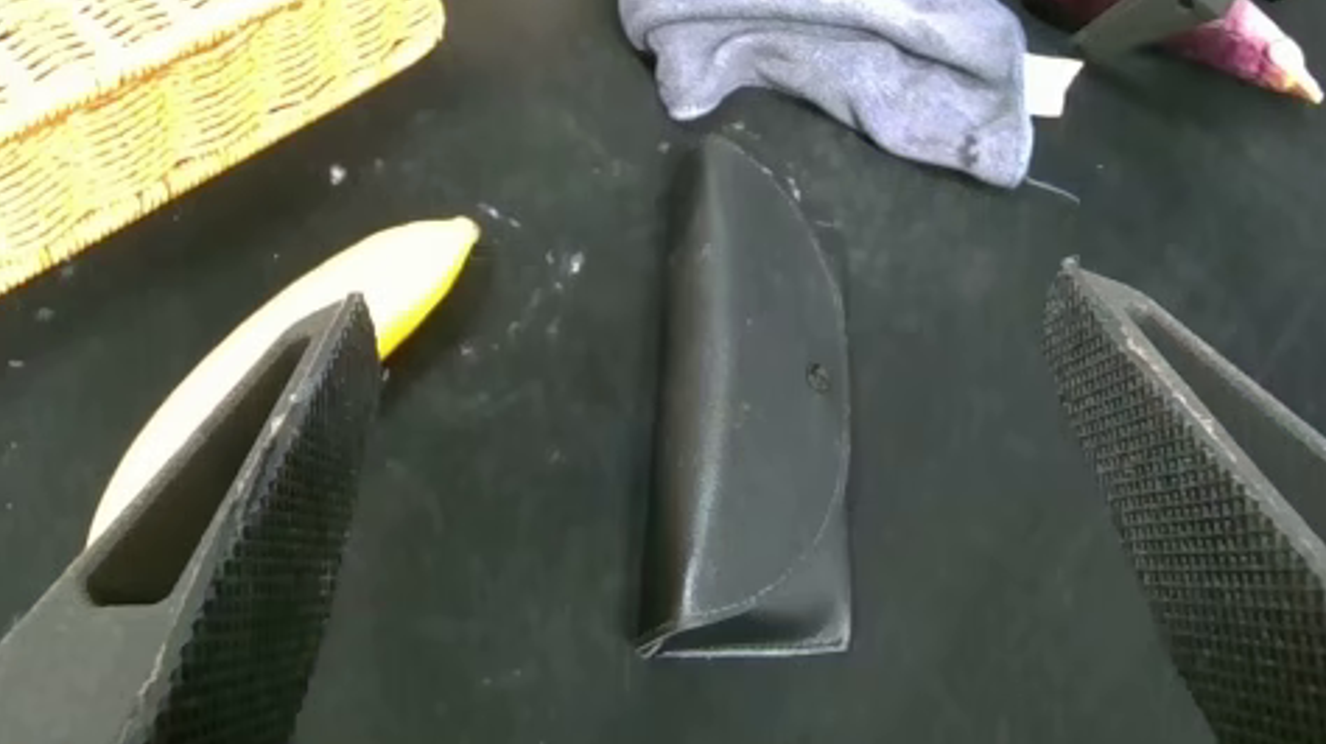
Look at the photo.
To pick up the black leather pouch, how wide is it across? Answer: About 6.3 cm.
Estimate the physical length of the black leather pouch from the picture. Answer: About 17.0 cm.
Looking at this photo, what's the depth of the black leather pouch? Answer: About 26.2 cm.
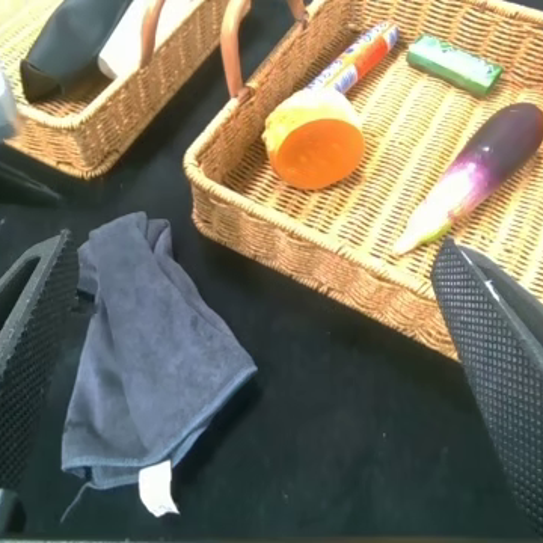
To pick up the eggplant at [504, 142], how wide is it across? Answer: About 3.5 cm.
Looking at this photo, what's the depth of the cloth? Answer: About 32.9 cm.
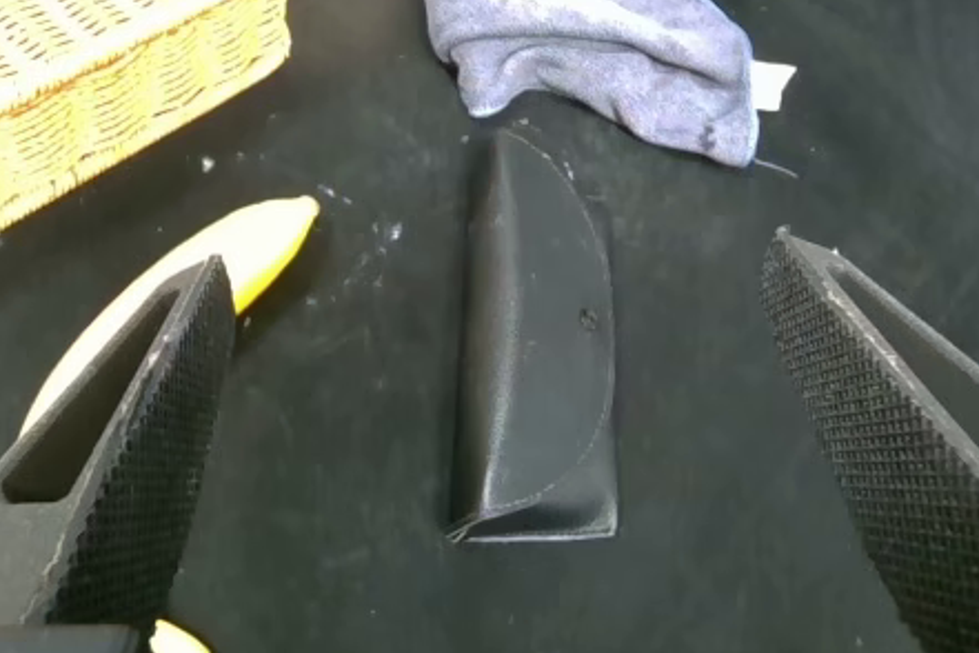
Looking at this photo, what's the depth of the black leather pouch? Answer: About 26.4 cm.
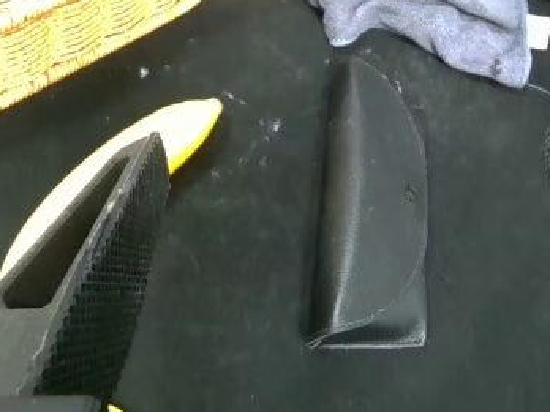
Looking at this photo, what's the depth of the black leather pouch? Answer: About 26.2 cm.
